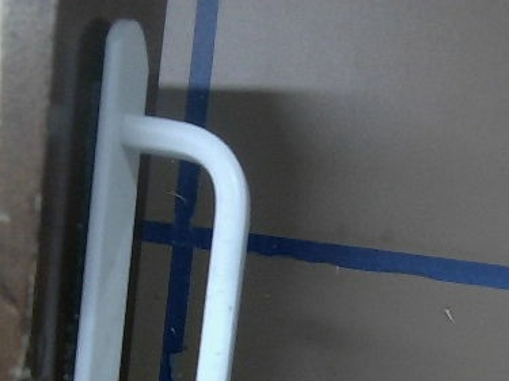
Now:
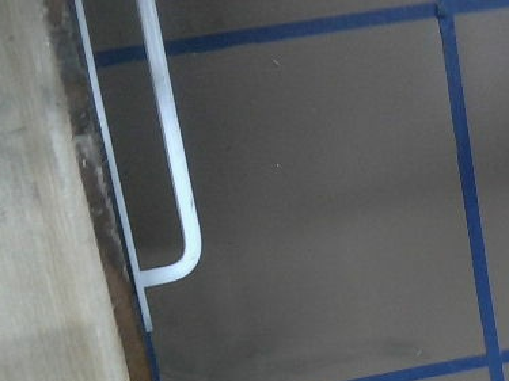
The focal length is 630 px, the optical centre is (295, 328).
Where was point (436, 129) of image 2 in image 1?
out of view
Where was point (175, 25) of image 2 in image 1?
[335, 221]
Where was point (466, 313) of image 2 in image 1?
out of view
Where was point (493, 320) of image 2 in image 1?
out of view
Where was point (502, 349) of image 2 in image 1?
out of view
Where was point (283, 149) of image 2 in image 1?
out of view
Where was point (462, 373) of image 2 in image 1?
out of view
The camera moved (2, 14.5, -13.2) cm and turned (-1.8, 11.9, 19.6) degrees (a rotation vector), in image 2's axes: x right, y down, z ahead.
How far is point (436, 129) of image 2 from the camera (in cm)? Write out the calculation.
Match in image 1: out of view, so can't triangulate
Estimated depth ≈ 43.0 cm
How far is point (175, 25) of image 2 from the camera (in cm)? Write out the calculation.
Match in image 1: (335, 221)
Lens distortion: small
Without the rotation = (335, 221) rotated by (1.8, -11.9, -19.6) degrees = (163, 214)
Shift in y = 214 - 25 = 189 px
Pixels from centre = 214 - 328 = -114 px
Depth = (focal length · move down - pixels from centre · move ahead) / shift = (630 · 14.5 - (-114) · (-13.2)) / 189 = (9135 - 1504.8) / 189 = 7630.2 / 189 = 40.4 cm
